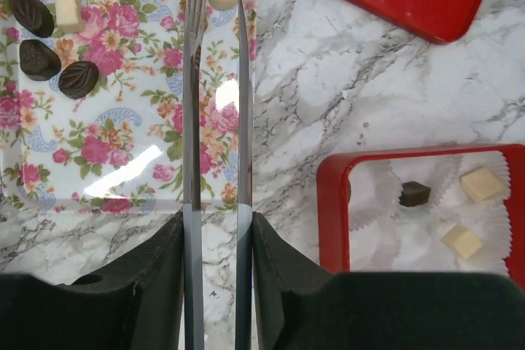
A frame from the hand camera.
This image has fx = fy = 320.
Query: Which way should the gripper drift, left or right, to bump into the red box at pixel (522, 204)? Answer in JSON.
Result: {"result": "right"}
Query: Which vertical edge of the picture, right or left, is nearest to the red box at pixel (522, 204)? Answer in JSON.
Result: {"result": "right"}
